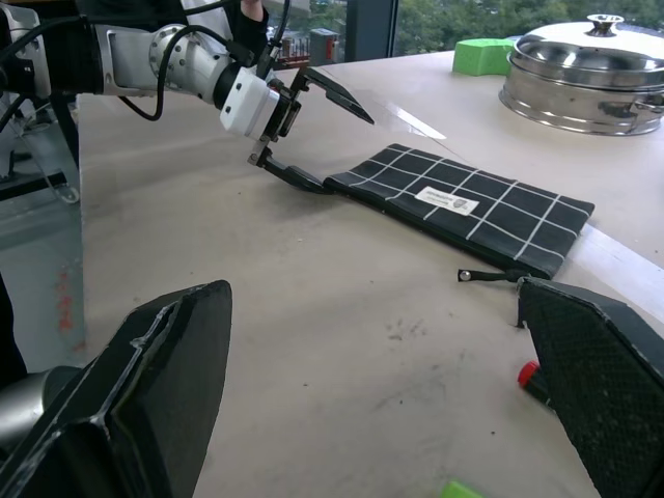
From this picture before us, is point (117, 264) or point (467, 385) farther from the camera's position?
point (117, 264)

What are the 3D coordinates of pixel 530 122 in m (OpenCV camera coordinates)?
(0.259, -0.163, 0.520)

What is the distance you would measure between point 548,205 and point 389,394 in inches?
8.79

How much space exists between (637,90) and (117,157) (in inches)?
23.01

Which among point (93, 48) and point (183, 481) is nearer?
point (183, 481)

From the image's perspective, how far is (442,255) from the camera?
0.31 metres

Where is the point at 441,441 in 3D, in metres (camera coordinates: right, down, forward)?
(0.056, 0.095, 0.202)

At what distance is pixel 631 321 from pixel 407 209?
271mm

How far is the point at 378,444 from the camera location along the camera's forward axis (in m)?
0.20

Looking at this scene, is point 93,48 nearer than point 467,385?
No

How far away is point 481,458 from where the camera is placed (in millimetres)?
195

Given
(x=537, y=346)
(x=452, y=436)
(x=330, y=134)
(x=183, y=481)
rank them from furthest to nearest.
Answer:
(x=330, y=134) → (x=452, y=436) → (x=537, y=346) → (x=183, y=481)

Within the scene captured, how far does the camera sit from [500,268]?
295 millimetres

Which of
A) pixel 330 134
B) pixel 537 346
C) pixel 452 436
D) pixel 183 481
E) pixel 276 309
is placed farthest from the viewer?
pixel 330 134

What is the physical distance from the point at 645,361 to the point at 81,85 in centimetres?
39.3

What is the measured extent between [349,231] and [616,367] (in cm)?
27.0

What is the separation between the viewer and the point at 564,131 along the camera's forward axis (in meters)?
0.50

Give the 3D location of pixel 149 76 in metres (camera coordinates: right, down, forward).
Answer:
(-0.152, -0.149, 0.347)

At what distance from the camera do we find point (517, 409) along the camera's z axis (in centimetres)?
21.4

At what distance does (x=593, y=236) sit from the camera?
1.068 feet

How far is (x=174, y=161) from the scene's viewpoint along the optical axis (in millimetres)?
430

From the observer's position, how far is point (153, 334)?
68mm

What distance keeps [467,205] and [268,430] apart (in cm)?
23.5
